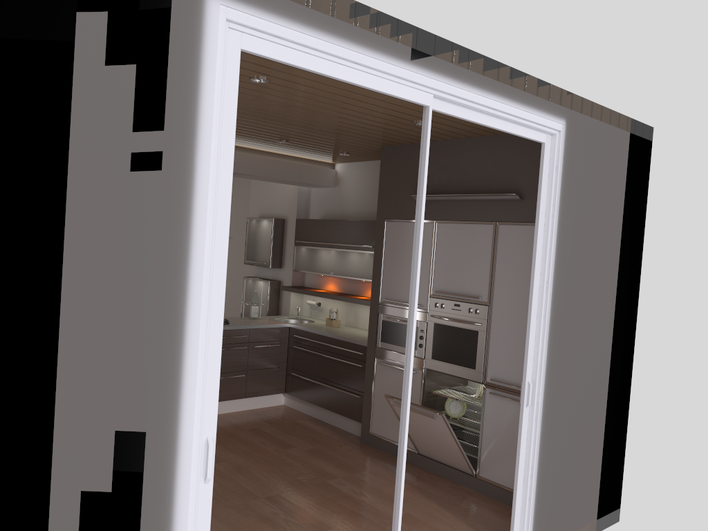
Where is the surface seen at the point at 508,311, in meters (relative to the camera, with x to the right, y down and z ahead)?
(1.13, 0.34, 4.50)

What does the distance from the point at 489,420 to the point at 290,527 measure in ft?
5.48

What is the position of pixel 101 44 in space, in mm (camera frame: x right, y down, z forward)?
(-769, -672, 1866)

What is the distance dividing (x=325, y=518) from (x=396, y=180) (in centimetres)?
283

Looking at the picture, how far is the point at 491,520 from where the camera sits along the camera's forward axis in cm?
416

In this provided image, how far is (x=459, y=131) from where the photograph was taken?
4.59 metres

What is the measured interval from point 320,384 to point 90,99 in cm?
465

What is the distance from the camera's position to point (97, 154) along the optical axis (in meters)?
1.88

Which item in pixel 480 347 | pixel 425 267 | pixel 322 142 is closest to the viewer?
pixel 480 347

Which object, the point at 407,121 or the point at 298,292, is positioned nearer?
the point at 407,121

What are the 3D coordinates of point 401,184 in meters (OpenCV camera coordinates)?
(0.41, -0.71, 5.34)

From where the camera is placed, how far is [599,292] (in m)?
4.08

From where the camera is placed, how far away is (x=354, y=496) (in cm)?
440

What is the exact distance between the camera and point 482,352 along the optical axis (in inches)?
183

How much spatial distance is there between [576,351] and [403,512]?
5.23 feet

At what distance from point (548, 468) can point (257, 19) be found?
3091 millimetres

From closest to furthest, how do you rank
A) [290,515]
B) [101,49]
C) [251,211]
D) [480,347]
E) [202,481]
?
[101,49]
[202,481]
[290,515]
[480,347]
[251,211]

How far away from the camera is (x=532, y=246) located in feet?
14.3

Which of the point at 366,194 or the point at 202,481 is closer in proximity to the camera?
the point at 202,481

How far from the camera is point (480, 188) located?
4709 mm

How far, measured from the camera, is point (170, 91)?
202 cm

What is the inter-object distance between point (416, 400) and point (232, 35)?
367cm

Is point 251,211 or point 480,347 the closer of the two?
point 480,347
